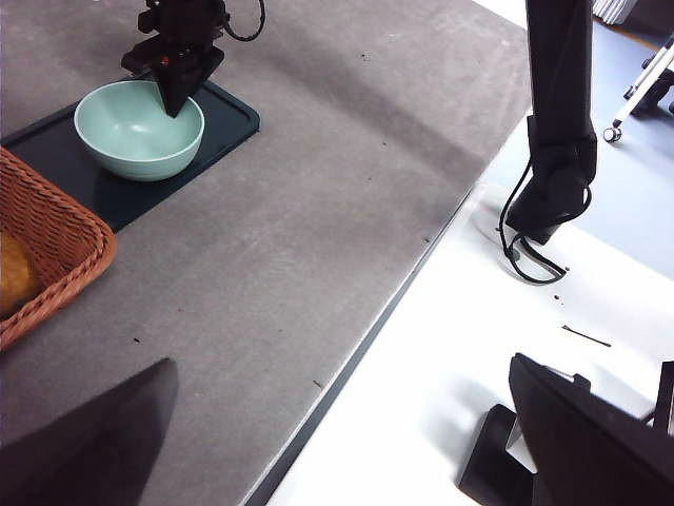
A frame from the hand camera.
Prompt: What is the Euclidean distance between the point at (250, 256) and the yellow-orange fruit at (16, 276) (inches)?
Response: I get 7.6 in.

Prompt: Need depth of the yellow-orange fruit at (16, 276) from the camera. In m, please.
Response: It's roughly 0.363 m from the lens.

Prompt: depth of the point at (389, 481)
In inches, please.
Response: Approximately 15.1 in.

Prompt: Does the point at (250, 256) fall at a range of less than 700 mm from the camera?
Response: Yes

